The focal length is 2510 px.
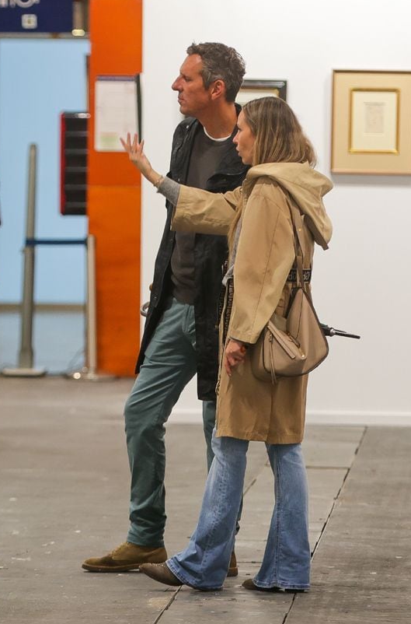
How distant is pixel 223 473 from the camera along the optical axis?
7312 mm

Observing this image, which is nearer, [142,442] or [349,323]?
[142,442]

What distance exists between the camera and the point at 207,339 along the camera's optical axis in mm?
7762

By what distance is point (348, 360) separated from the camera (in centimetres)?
1469

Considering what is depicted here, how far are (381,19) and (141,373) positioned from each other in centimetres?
681

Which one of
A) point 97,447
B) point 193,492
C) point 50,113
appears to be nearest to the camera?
point 193,492

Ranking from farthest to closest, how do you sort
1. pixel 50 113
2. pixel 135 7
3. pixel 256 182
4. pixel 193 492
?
pixel 50 113 > pixel 135 7 > pixel 193 492 > pixel 256 182

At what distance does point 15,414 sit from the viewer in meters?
15.4

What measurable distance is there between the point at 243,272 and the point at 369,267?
7611mm

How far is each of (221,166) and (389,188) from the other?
22.6 feet

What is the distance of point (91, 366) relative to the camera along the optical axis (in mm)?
18860

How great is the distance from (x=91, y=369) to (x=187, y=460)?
6545mm

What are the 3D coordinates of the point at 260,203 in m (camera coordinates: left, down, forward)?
(-0.16, -0.31, 7.13)

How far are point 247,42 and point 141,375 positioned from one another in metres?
6.72

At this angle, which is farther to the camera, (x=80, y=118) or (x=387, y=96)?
(x=80, y=118)

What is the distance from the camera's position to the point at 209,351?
7781 mm

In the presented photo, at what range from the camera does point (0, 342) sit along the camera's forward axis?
24456mm

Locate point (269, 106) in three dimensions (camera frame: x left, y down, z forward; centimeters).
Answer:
(-18, -59, 727)

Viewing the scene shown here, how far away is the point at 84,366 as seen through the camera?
19.9 meters

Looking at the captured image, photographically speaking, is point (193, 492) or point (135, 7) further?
point (135, 7)

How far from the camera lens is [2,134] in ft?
111

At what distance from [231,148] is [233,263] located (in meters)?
0.63

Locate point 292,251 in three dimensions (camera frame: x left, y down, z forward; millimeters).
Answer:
(-248, -172, 7164)
